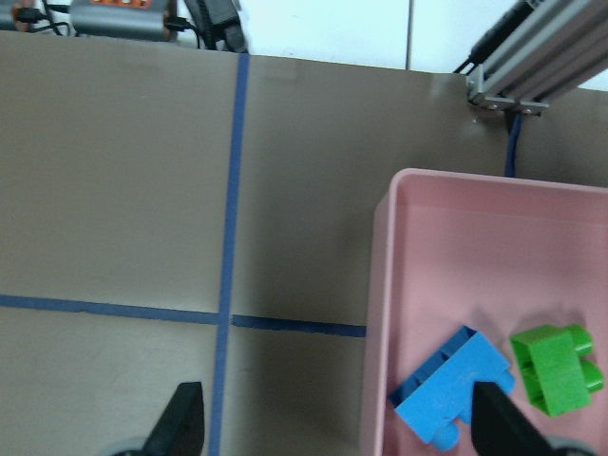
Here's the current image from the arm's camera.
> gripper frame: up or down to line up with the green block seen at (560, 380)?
down
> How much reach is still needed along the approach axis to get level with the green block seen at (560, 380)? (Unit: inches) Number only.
7.2
